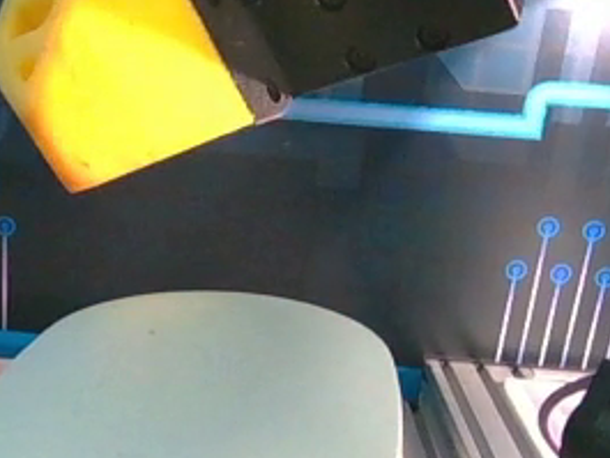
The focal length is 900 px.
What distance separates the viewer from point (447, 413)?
71.1 cm

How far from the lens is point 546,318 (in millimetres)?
789

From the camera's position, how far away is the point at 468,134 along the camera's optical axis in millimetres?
735

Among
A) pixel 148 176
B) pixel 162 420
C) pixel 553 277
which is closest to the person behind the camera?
pixel 162 420

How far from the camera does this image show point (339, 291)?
767 mm

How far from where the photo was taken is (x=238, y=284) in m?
0.76

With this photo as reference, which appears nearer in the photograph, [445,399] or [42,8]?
[42,8]

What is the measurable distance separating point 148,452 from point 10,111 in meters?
0.68

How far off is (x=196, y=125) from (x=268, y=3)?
4.1cm

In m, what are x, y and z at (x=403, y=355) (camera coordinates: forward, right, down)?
(0.791, 0.082, 0.109)

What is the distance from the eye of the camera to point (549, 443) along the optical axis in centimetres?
63.0

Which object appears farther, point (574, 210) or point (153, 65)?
point (574, 210)

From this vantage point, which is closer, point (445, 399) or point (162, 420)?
point (162, 420)

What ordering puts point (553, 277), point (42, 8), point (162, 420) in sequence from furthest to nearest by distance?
point (553, 277), point (42, 8), point (162, 420)

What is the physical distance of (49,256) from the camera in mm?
741

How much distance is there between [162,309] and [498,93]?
0.66 metres

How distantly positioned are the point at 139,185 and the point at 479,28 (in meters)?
0.57

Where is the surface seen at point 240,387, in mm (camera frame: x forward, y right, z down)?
(84, -6, 15)

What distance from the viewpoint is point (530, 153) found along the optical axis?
2.440 ft

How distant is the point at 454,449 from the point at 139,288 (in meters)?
0.28

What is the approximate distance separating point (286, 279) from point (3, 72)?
623 millimetres

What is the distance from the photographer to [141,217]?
0.74m

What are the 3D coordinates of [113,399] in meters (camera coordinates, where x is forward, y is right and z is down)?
(0.081, -0.018, 0.016)
